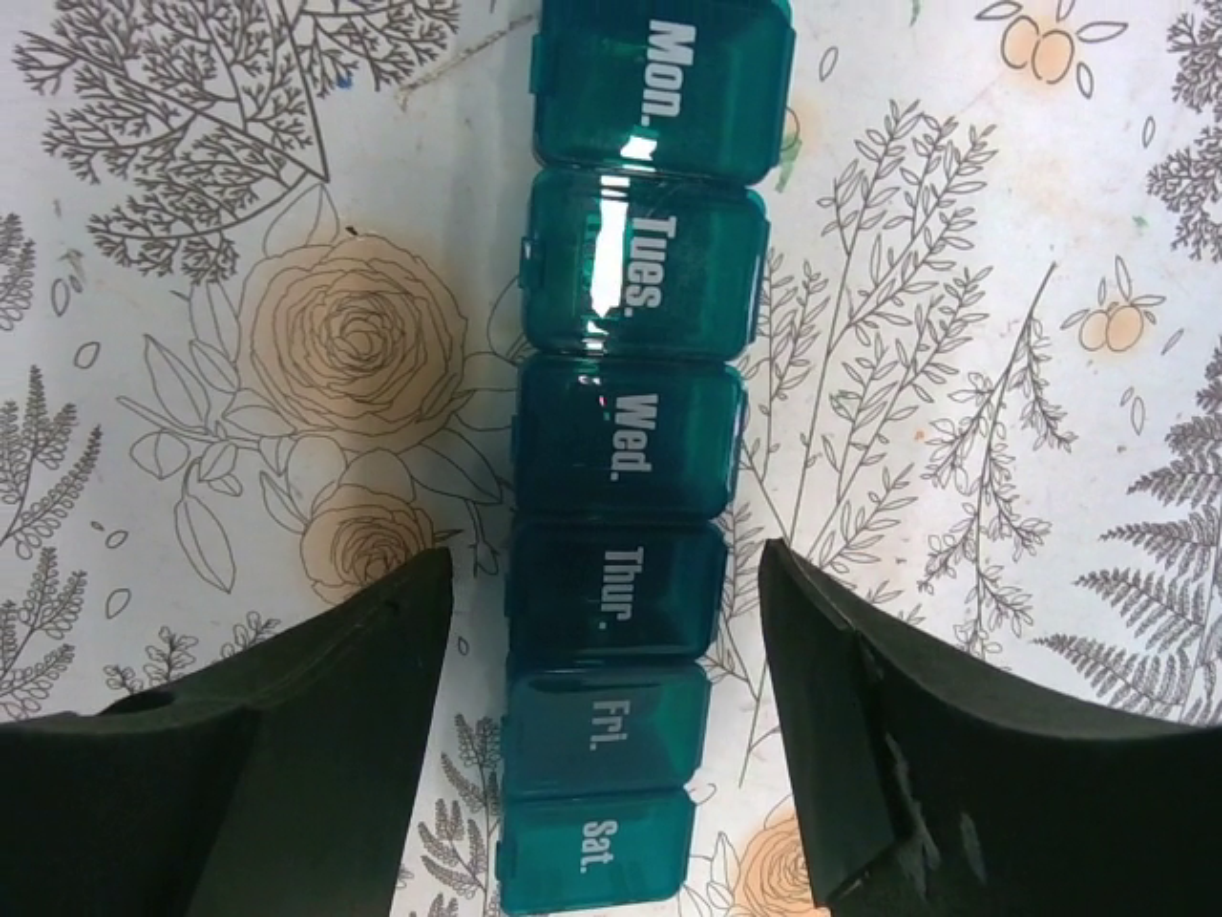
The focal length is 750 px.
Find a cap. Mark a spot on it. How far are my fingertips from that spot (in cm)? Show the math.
Where the fingertips would meet: at (604, 563), depth ~ 14.9 cm
Cap: at (642, 266), depth ~ 12.0 cm
Ahead = object depth - fingertip depth = 12.0 - 14.9 = -2.9 cm
Right of the fingertips ~ 0.6 cm
Down from the fingertips ~ -5.1 cm
Total distance = sqrt(ahead**2 + right**2 + down**2) = sqrt((-2.9)**2 + 0.6**2 + (-5.1)**2) = 5.9 cm
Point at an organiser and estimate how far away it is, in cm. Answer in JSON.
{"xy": [659, 94], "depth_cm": 11.4}
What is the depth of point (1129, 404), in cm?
17.3
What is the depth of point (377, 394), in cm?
14.1
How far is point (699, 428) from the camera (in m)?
0.129
